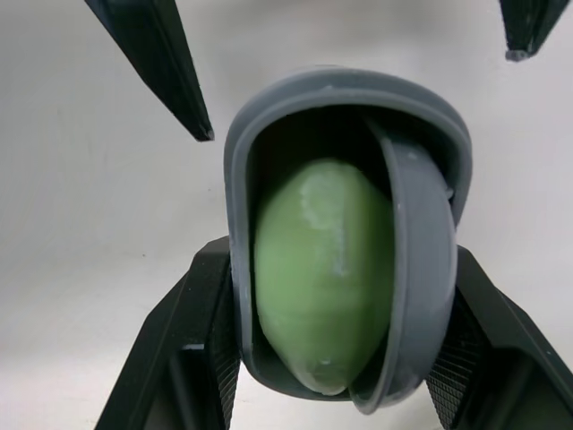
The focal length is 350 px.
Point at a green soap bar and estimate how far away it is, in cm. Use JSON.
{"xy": [325, 227], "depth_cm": 5.5}
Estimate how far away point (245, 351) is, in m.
0.067
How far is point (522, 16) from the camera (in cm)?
7.3
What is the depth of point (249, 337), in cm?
6.6
